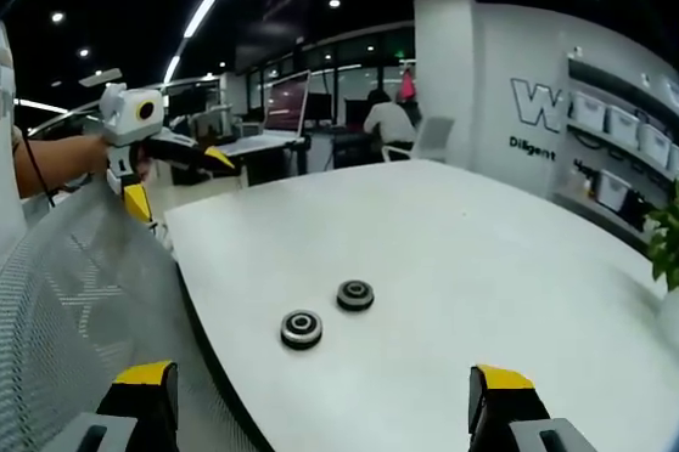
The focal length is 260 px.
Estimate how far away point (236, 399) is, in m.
0.195
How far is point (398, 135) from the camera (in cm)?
191.2
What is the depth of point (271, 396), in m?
0.191
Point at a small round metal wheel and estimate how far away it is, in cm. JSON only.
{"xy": [301, 326], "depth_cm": 24.2}
